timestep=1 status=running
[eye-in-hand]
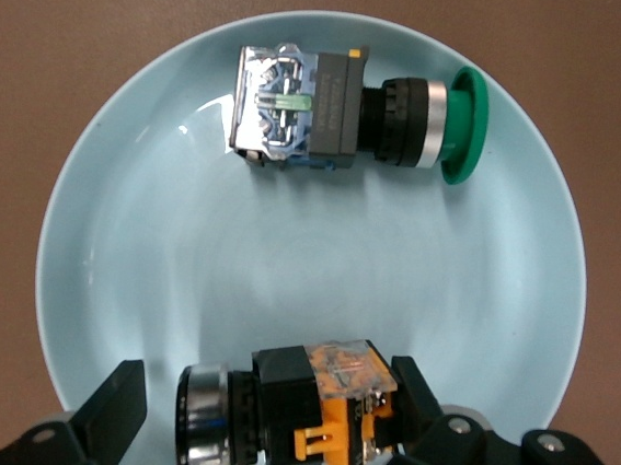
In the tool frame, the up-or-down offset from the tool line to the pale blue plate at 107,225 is 2.2 in up.
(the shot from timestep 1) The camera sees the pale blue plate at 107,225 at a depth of 6.1 in.
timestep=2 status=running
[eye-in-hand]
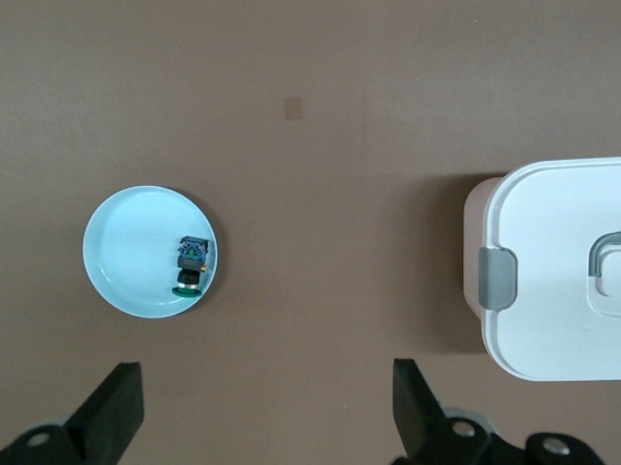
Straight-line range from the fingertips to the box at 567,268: 15.5 in.
